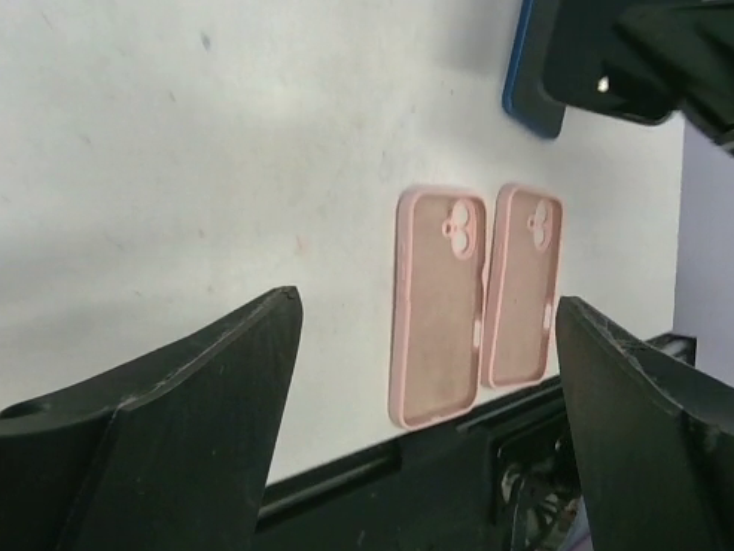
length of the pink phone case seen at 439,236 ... 15.4 cm.
